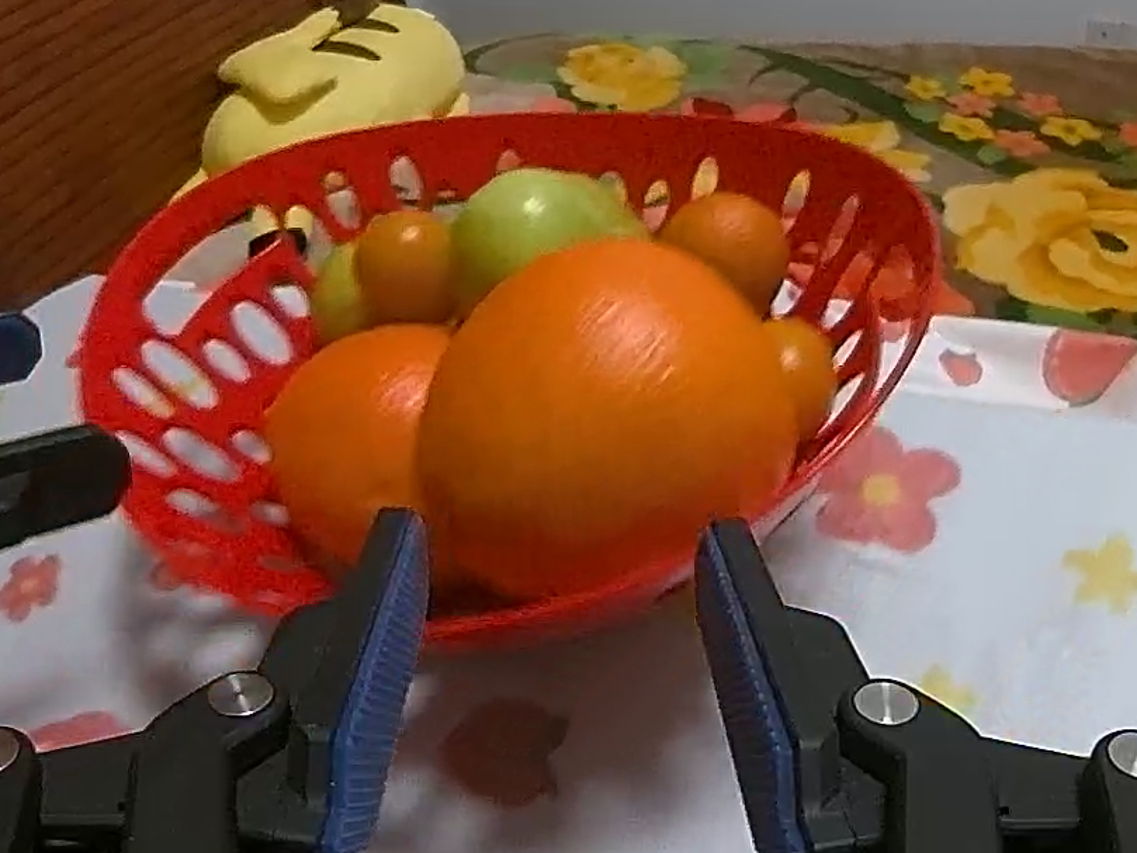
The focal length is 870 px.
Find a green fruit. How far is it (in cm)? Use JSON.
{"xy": [530, 212], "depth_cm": 23.8}
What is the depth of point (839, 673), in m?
0.085
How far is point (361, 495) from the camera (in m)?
0.220
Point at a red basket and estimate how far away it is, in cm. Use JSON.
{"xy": [859, 219], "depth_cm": 24.9}
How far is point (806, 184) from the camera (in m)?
0.285
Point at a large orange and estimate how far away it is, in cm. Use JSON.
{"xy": [609, 409], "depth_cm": 16.0}
